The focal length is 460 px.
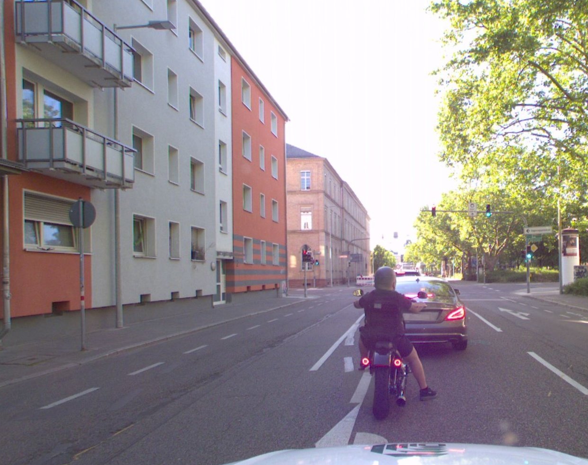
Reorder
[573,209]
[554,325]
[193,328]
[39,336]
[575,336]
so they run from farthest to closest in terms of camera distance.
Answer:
[573,209]
[193,328]
[39,336]
[554,325]
[575,336]

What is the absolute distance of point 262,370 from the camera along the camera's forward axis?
7666 mm

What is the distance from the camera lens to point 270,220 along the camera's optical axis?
96.8 feet

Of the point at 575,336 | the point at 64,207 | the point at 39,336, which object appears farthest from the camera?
the point at 64,207

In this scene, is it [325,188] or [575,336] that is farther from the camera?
[325,188]

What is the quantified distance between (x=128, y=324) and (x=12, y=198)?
17.1 feet

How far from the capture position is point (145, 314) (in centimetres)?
1659

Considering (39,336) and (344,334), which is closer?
(344,334)

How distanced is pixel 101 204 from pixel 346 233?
2012 inches

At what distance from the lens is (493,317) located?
45.3 ft

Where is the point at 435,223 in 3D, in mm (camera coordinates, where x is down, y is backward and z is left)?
(-1550, -71590, -23102)

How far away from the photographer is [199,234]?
815 inches

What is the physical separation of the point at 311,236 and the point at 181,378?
139 ft

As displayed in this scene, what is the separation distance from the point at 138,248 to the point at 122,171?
4162mm

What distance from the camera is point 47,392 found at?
24.1ft

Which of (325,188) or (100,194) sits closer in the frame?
(100,194)

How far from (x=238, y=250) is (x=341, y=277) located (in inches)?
1473

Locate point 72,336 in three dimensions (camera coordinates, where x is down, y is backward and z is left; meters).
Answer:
(2.65, -13.14, 5.36)

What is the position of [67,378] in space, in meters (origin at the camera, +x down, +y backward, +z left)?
(2.35, -8.33, 3.49)

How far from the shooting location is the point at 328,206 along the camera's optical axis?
5272 centimetres

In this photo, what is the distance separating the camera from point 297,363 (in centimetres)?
806

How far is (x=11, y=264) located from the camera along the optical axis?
37.8 ft

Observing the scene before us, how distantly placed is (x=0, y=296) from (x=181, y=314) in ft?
25.3
